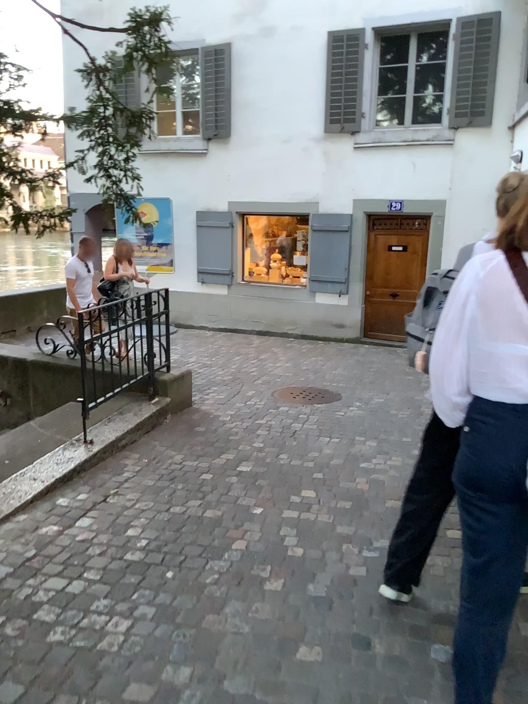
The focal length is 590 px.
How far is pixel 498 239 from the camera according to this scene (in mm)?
1492

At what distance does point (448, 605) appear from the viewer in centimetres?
244

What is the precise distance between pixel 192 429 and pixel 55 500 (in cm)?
157

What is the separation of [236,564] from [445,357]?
5.44 feet

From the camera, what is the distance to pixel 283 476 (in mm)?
3818

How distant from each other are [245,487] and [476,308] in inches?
97.2

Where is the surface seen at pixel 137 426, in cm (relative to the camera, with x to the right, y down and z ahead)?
(-100, 65, 468)

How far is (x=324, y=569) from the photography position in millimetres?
2689

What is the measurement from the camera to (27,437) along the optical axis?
428 cm

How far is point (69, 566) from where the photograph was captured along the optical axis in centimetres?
272

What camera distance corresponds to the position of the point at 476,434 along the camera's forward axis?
1517 mm

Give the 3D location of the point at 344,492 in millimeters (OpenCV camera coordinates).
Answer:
(489, 895, 3545)

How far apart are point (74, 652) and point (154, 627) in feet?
0.99

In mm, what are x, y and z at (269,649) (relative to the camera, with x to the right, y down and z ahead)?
(24, 1115, 2145)

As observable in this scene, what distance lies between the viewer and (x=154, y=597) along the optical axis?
2488mm

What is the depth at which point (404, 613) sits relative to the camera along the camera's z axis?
2369 millimetres

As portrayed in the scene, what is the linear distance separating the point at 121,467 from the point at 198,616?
178 centimetres
